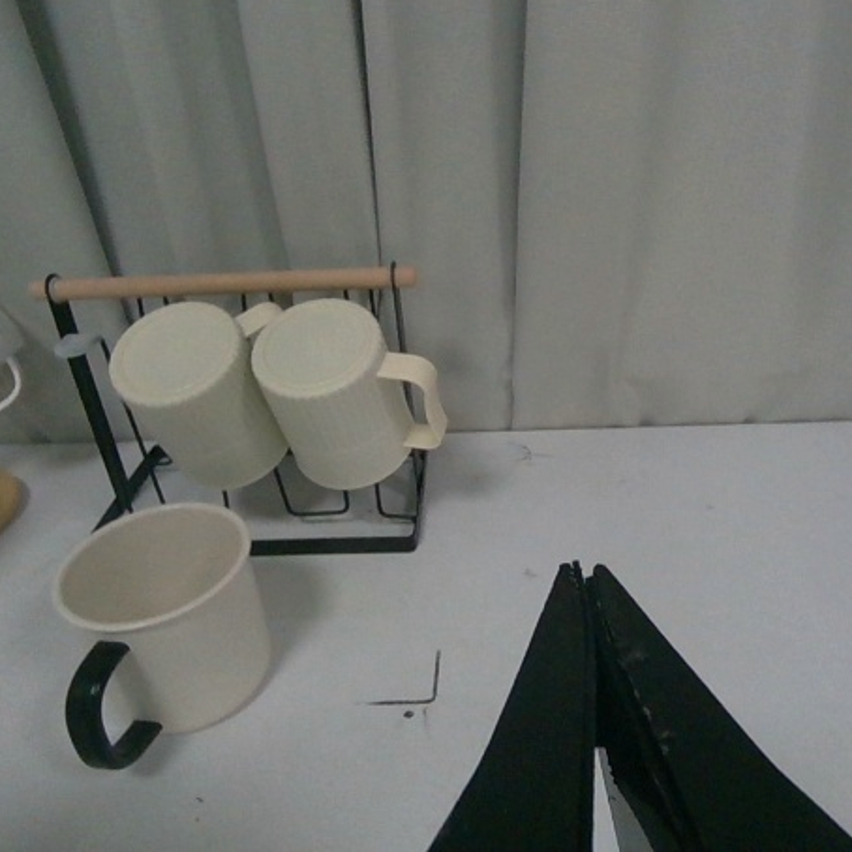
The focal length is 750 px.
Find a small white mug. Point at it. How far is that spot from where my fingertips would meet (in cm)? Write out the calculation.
Where the fingertips would meet: at (551, 578), depth ≈ 10.0 cm
Small white mug: at (331, 378), depth ≈ 41.1 cm
Forward = object depth - fingertip depth = 41.1 - 10.0 = 31.1 cm
Right of the fingertips ≈ -9.6 cm
Down from the fingertips ≈ -4.0 cm
Straight-line distance = √(forward² + right² + down²) = √(31.1² + (-9.6)² + (-4.0)²) = 32.8 cm
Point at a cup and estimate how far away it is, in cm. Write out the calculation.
Pixel: (160, 584)
Edge pixels: (134, 515), (178, 732)
Size in the image = √((178 - 134)² + (732 - 515)²) = 221 px
Real size ≈ 11.7 cm
Distance = focal length · real size / size in the image = 750 · 11.7 / 221 = 39.7 cm
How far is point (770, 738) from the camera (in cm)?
38.4
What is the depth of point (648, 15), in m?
0.45
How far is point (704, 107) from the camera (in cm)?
48.0
